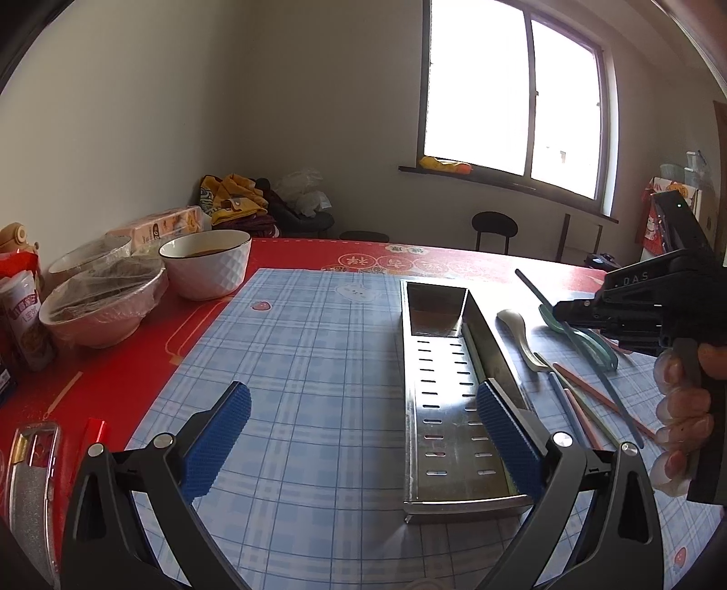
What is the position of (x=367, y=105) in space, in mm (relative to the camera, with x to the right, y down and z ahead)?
(28, -919, 1079)

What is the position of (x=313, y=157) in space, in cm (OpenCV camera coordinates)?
(-22.3, -67.8, 117.8)

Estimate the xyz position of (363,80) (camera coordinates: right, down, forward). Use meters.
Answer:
(0.011, -1.051, 1.019)

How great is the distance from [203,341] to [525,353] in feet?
1.183

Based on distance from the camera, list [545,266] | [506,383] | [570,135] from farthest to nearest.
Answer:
[570,135] > [545,266] > [506,383]

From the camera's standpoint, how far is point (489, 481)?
0.486 ft

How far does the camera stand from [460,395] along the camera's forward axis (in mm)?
227

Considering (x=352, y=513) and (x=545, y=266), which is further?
(x=545, y=266)

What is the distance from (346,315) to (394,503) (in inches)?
9.22

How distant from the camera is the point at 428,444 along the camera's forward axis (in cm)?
18.1

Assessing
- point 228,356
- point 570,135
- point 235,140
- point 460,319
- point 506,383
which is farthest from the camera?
point 570,135

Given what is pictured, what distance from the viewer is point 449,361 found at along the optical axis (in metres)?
0.271

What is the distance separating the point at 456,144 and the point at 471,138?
0.098m

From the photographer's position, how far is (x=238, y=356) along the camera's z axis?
0.845ft

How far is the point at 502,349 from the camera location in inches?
8.85

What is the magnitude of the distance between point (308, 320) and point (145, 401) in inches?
8.12

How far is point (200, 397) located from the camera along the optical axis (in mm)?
202

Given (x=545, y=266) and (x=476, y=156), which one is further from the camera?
(x=476, y=156)

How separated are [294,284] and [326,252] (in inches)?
6.73

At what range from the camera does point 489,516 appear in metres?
0.118

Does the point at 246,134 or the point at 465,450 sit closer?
the point at 465,450

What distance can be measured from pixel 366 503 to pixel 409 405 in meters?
0.069

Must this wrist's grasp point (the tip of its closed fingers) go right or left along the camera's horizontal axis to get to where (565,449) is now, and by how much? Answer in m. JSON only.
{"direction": "right", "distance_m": 0.057}

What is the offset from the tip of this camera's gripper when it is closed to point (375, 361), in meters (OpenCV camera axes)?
(0.015, 0.023, 0.138)

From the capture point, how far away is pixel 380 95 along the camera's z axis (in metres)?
1.058

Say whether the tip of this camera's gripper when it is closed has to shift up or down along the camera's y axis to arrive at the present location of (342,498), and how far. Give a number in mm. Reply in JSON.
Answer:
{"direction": "down", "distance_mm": 86}

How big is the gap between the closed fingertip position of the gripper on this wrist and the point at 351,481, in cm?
8.4
